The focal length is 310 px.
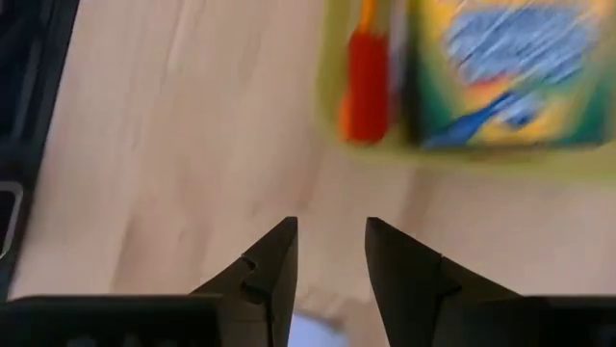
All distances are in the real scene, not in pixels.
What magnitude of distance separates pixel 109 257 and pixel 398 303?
0.509ft

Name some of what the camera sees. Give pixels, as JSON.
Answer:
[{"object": "crayon box", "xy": [509, 78]}]

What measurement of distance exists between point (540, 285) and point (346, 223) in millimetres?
99

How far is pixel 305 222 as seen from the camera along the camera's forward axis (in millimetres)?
158

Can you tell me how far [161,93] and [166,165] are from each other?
37 mm

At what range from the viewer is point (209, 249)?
161 millimetres

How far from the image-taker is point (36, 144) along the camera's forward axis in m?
0.164

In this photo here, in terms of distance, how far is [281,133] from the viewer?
157 millimetres

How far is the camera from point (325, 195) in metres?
0.157

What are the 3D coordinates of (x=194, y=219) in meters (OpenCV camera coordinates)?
(-0.058, 0.023, 0.161)

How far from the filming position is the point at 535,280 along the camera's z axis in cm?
15.0

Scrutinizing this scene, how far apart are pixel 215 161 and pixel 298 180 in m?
0.044

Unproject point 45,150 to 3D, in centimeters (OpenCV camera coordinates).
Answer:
(-14.0, -1.3, 16.6)

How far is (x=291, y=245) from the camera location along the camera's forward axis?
0.083 m

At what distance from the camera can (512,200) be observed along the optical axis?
151 millimetres
